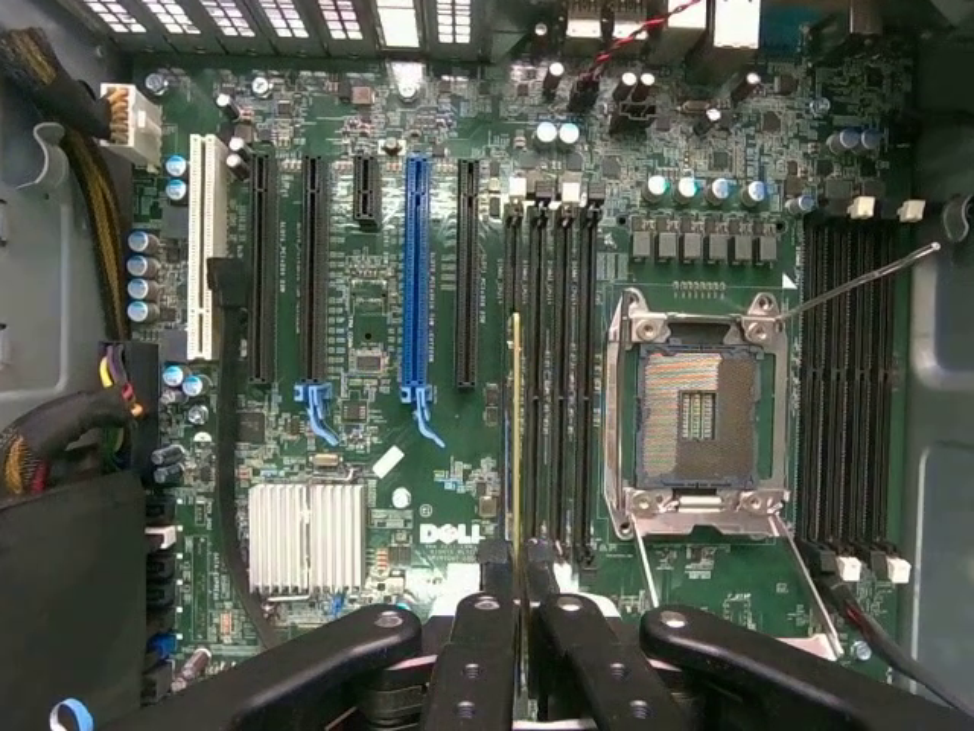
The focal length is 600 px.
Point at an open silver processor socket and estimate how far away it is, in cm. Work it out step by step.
Position in the image: (703, 410)
Opposite edges: (695, 316), (695, 527)
Size in the image = 527 - 316 = 211 px
Real size ≈ 8.6 cm
Depth = focal length · real size / size in the image = 600 · 8.6 / 211 = 24.5 cm
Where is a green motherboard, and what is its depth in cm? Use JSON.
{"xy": [382, 303], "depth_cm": 24.4}
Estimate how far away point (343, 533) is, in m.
0.238
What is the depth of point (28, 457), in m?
0.172
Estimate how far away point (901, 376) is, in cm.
25.2
